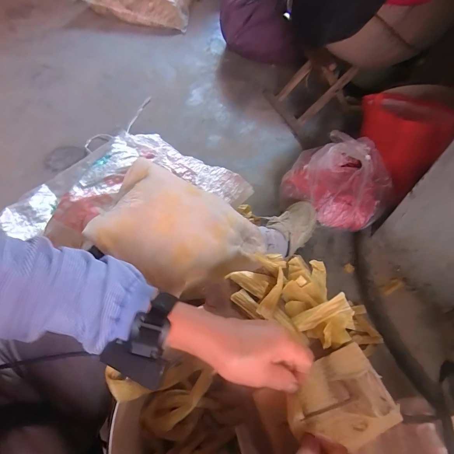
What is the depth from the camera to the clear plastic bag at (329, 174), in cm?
85.3
